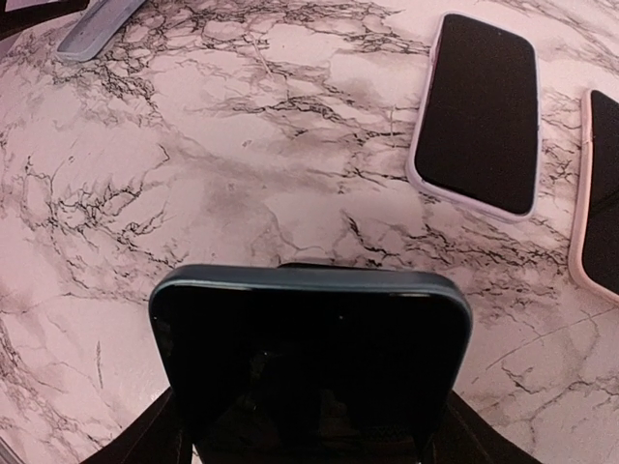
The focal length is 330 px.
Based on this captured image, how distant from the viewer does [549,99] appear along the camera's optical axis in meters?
0.175

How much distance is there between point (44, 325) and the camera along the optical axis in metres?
0.174

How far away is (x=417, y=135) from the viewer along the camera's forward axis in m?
0.165

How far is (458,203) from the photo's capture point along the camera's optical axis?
164 mm

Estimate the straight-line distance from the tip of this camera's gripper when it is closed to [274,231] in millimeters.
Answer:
95

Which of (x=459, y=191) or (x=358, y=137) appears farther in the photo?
(x=358, y=137)

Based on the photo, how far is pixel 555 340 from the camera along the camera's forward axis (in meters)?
0.136

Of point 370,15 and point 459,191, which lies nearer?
point 459,191

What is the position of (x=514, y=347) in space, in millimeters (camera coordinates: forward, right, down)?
(139, 108, 60)

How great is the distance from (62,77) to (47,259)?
0.186 m

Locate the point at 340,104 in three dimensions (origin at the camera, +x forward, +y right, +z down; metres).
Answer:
(0.189, 0.024, -0.075)

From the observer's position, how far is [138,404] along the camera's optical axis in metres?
0.153

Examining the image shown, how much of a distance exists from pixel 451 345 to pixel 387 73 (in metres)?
0.179

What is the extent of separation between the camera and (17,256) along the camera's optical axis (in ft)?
0.631

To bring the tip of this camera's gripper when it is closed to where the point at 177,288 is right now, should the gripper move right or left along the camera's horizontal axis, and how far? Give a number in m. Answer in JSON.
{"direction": "left", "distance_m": 0.028}

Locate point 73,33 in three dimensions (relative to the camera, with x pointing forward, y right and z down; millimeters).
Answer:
(259, -248, -213)

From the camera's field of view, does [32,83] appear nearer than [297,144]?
No

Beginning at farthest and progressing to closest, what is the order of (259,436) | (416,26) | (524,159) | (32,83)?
(32,83) > (416,26) > (524,159) > (259,436)

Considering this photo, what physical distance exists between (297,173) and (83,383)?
0.183 meters

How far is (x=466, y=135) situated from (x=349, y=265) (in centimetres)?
9.5

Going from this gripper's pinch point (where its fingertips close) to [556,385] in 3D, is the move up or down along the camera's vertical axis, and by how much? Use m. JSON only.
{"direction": "down", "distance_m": 0.032}

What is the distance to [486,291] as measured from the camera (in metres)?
0.149

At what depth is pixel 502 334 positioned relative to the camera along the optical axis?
14.2cm

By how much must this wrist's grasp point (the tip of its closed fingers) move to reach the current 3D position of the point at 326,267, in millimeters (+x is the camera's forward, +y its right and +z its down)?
(67, 11, -34)

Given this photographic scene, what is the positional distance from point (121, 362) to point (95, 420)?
4.7cm

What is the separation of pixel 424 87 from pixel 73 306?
262mm

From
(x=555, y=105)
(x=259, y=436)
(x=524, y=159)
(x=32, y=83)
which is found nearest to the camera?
(x=259, y=436)
